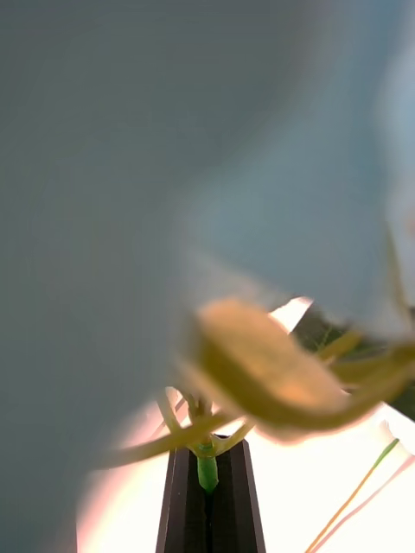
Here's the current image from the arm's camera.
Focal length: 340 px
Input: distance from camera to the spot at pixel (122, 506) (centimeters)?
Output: Close to 54.6 cm.
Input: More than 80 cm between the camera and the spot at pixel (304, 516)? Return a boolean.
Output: False
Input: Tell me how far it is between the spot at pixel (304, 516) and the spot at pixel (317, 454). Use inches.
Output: Roughly 2.5 in in a straight line.
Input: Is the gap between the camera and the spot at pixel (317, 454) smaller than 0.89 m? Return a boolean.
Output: True
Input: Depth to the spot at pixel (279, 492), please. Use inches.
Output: Maybe 15.3 in.
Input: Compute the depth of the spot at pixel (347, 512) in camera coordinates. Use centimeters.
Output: Its depth is about 33.2 cm.
